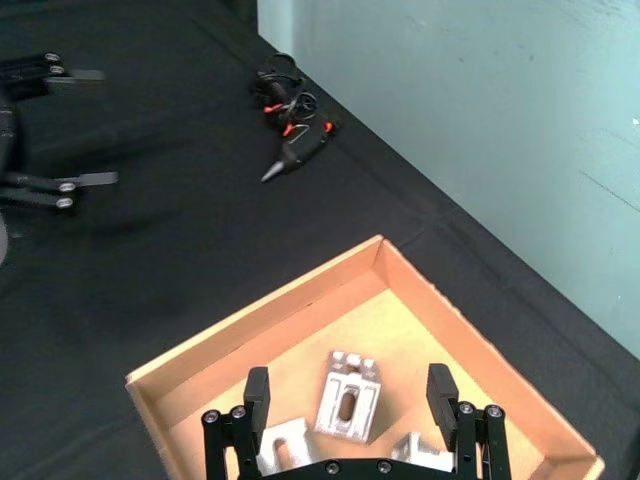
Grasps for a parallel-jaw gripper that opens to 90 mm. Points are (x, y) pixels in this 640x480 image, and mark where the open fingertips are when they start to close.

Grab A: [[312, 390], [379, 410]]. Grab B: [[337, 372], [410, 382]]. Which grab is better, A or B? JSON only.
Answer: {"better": "A", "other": "finger_hits_object"}

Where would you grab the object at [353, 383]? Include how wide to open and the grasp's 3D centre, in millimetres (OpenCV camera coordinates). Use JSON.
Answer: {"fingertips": [[307, 379], [387, 401]], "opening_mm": 56, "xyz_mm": [19, 102, 267]}

